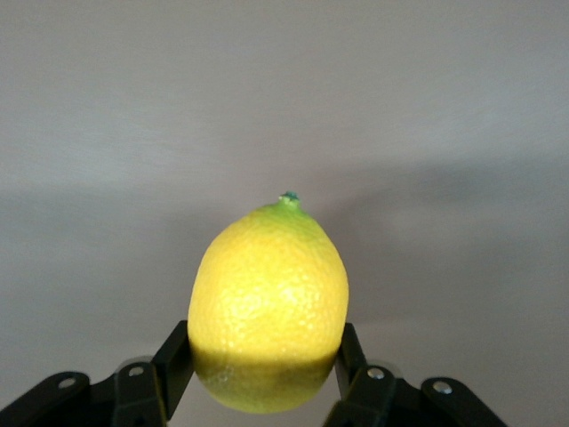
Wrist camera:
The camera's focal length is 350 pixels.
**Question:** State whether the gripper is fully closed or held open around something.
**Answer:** The gripper is partly open, with its jaws held apart around an object.

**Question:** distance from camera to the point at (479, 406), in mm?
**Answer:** 95

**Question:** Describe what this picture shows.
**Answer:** A yellow lemon with a greenish stem end sits between two black gripper fingers in front of a plain grey surface.

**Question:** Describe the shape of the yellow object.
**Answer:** It is a rounded oval with a small nub at the top.

